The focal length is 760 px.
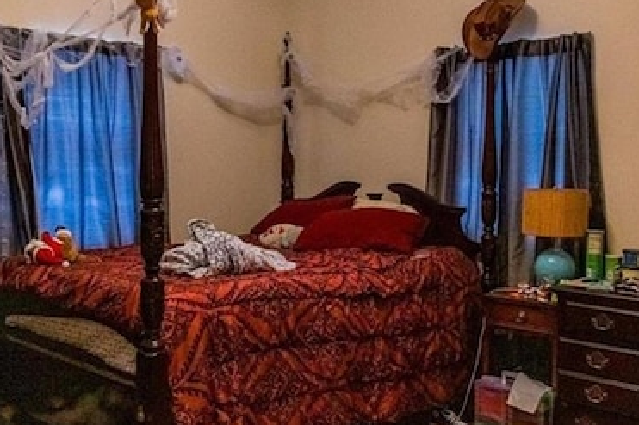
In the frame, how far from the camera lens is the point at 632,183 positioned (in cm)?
372

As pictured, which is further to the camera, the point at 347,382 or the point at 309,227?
the point at 309,227

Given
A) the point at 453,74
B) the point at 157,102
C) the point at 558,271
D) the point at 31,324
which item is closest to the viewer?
the point at 157,102

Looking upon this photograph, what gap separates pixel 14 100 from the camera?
11.7 ft

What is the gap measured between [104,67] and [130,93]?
204 millimetres

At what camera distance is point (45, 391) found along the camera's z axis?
3.00m

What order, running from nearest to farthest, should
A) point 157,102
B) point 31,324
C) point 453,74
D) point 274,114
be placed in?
point 157,102
point 31,324
point 453,74
point 274,114

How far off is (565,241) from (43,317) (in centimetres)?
247

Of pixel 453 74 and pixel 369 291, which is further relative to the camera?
pixel 453 74

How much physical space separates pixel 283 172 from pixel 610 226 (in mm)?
2186

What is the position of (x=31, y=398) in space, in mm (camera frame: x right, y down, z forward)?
(-1160, 748, 3068)

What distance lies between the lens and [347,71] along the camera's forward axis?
4.98 meters

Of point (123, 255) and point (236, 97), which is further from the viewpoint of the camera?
point (236, 97)

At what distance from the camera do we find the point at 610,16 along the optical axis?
12.3ft

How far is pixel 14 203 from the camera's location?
376cm

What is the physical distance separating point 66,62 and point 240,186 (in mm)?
1496

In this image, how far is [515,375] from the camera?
3.68 meters

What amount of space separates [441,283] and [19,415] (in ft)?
6.44

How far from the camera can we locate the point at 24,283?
10.6 ft

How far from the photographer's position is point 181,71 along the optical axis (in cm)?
458

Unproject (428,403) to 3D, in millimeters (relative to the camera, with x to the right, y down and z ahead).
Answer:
(490, 865, 3540)

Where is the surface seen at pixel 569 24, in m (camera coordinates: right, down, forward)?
(1.27, -0.96, 3.90)

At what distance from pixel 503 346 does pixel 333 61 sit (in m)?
2.18
